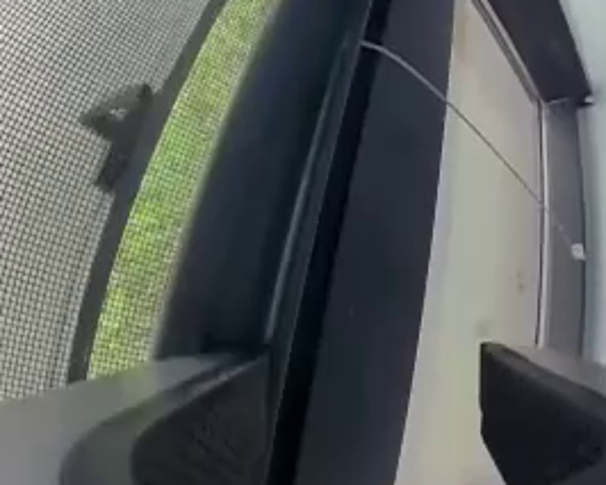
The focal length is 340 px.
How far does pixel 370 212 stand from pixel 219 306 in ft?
0.182

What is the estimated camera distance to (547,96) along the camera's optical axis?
0.648m

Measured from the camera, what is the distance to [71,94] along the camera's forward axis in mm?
323

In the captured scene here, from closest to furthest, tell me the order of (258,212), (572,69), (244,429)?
(244,429)
(258,212)
(572,69)

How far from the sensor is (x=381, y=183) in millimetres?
116

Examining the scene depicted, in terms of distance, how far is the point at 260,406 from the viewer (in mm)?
86

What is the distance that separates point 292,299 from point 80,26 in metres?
0.400

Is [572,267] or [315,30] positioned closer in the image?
[315,30]

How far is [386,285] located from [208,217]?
0.065 meters

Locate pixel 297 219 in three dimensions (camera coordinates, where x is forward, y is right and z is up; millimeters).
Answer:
(105, -2, 7)

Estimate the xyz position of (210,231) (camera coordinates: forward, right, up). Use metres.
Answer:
(0.093, -0.025, 0.003)

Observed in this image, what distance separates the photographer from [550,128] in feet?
2.110

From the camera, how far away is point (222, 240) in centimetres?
9.5

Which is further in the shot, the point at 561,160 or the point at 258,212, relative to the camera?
the point at 561,160

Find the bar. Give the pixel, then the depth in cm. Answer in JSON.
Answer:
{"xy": [372, 176], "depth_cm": 11.3}

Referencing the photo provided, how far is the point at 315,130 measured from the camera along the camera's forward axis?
10.8cm

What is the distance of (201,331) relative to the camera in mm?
91

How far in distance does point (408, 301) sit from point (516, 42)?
0.690m
